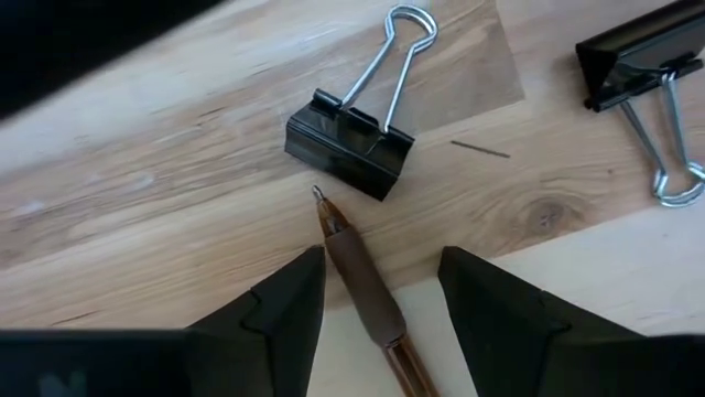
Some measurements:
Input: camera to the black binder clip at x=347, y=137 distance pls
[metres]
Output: 0.096 m
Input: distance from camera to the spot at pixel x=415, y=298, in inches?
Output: 4.2 in
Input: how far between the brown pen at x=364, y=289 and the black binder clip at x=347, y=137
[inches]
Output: 1.7 in
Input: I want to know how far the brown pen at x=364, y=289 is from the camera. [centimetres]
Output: 10.2 cm
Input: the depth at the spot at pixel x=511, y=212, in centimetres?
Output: 10.5 cm
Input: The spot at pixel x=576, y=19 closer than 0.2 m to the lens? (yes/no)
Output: Yes
